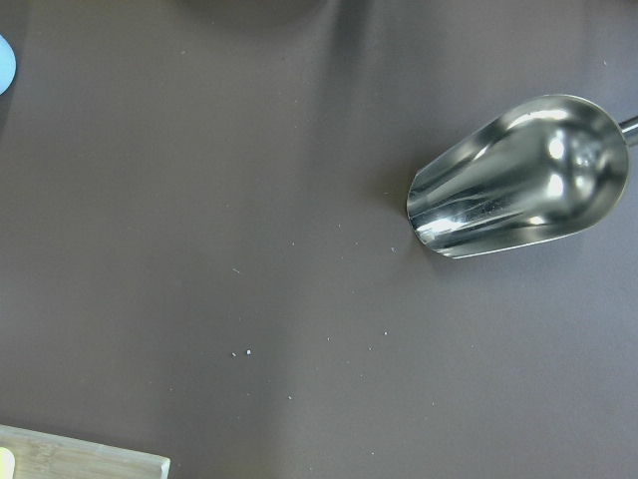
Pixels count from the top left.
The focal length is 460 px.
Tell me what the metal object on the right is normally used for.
Scooping loose dry goods or ice
Based on this photo, what's the distance between the spot at x=60, y=335 and the metal scoop at x=518, y=175?
0.352 m
Find out if the spot at x=403, y=376 is farther than 0.5 m from the camera
Return a boolean.
False
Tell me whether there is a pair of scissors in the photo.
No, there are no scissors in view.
Looking at this photo, what's the depth of the metal scoop at x=518, y=175?
0.327 m
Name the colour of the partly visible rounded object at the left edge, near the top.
It is light blue.
